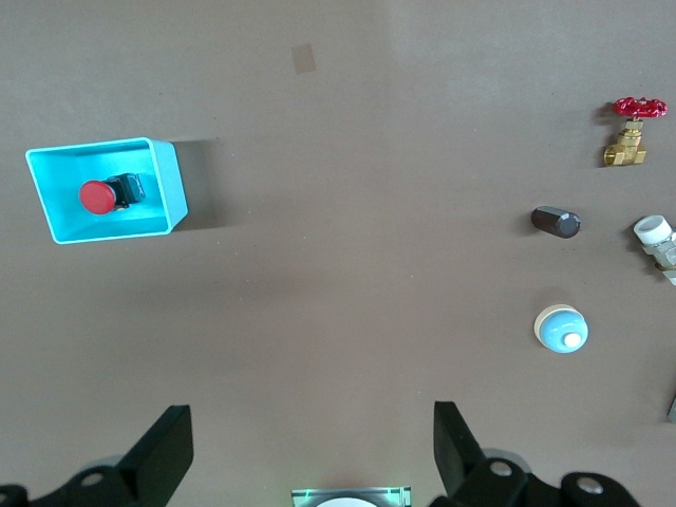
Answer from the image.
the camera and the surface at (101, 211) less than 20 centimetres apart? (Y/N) N
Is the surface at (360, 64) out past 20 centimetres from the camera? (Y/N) Y
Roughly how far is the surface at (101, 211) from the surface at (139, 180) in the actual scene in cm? The distance is about 8.0 centimetres.
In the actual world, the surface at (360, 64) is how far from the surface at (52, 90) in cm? Roughly 37.3 centimetres.
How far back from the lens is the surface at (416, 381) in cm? Roughly 59.7 centimetres from the viewpoint.
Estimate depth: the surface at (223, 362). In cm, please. Roughly 59.9 centimetres.
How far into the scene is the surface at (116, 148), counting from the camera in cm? 47.3 centimetres.
